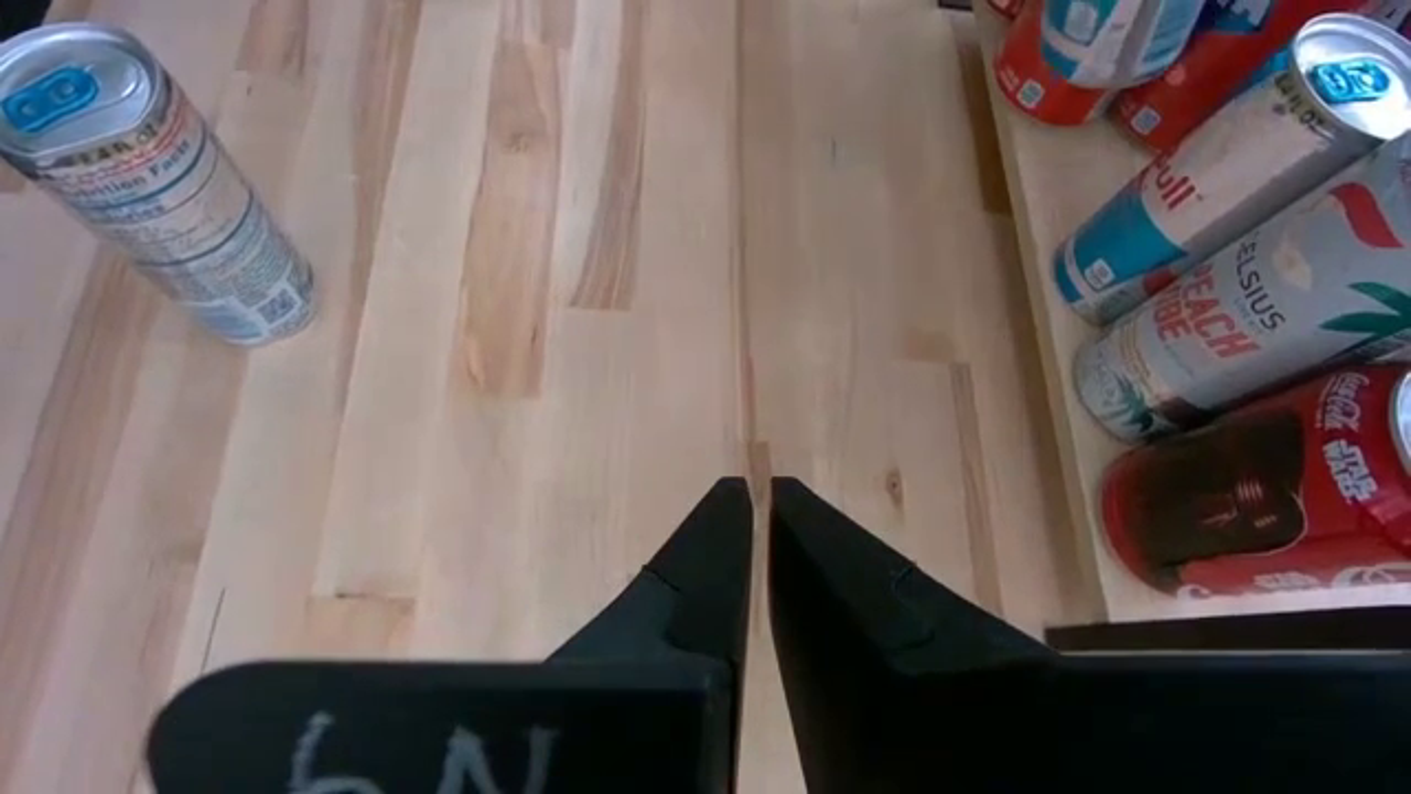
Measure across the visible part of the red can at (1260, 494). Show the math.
Real span ≈ 6.3 cm
Edge pixels: (1253, 404), (1268, 589)
Span in pixels = √((1268 - 1253)² + (589 - 404)²) = 186 px
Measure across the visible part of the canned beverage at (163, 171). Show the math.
Real span ≈ 5.1 cm
Edge pixels: (109, 237), (203, 124)
Span in pixels = √((203 - 109)² + (237 - 124)²) = 147 px
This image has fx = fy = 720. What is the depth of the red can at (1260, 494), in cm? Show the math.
Distance from the camera = focal length · real span / span in pixels = 720 · 6.3 / 186 = 24.4 cm
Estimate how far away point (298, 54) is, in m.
0.390
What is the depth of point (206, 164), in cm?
24.3
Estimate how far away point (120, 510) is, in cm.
29.9
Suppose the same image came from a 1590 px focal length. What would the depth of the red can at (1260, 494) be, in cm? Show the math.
Distance from the camera = focal length · real span / span in pixels = 1590 · 6.3 / 186 = 53.9 cm
